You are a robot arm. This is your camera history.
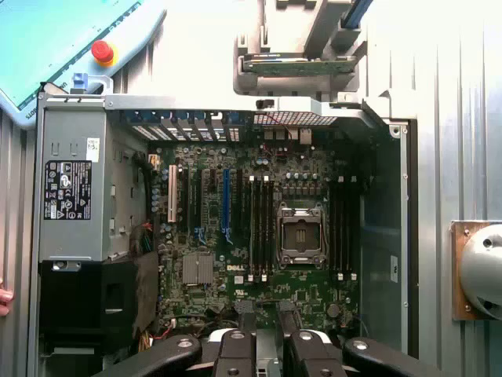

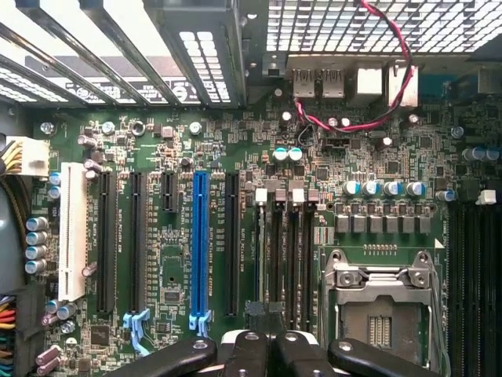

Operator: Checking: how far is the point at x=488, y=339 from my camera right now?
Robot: 19.6 cm
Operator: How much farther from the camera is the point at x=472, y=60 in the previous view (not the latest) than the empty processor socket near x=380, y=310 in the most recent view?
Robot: 4.4 cm
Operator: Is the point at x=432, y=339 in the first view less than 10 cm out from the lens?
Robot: no
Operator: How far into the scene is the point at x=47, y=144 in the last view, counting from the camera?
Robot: 20.7 cm
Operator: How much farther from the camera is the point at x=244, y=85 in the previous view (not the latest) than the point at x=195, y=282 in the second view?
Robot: 3.4 cm
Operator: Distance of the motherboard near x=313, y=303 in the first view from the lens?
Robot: 22.7 cm
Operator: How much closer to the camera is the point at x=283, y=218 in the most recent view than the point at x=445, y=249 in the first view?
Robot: 3.1 cm
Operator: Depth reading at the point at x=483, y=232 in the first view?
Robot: 23.0 cm
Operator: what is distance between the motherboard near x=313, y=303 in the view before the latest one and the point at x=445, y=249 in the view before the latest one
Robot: 10.9 cm
